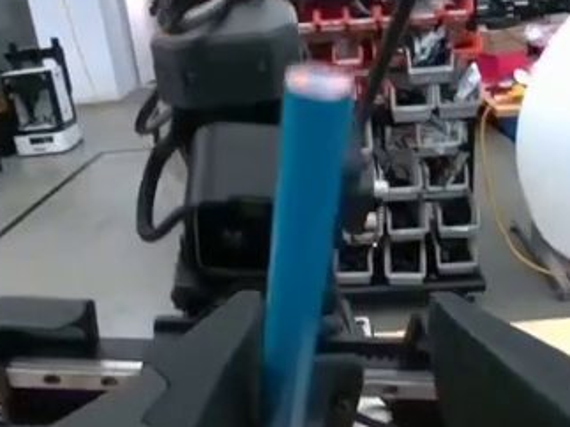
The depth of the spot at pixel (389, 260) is 2.13 m.
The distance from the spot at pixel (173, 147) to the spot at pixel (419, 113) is 1.76 m.
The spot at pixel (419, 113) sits 1.92 m from the camera.
